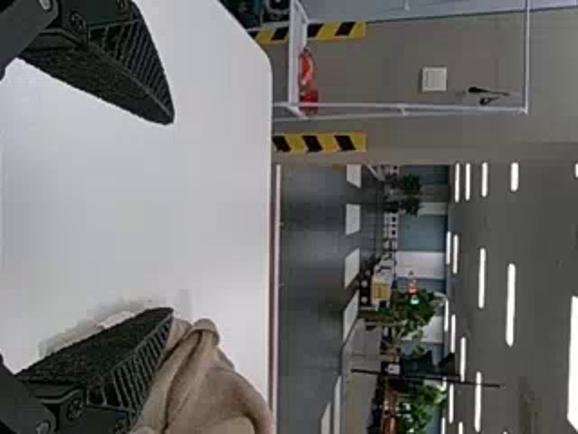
<question>Guess how far the spot at (531, 136) is from the lens. Answer in feet.</question>
<answer>6.2ft.</answer>
<question>Which is farther from the spot the photo was taken from, the spot at (569, 275) or the spot at (307, 407)?</question>
<answer>The spot at (307, 407).</answer>
<question>What's the z-distance of the spot at (20, 170) from the camera (feet)?</question>
<answer>0.8ft.</answer>
<question>What distance separates the spot at (83, 120) from the camera (feet)?</question>
<answer>1.0ft.</answer>
<question>distance from camera to the spot at (76, 264) (feet)?</question>
<answer>1.0ft.</answer>
<question>How far from the camera would you say the spot at (387, 210) is (feet)?</question>
<answer>39.7ft.</answer>
<question>Determine the distance from the spot at (20, 170) to the spot at (531, 136). Answer in feet.</question>
<answer>7.2ft.</answer>
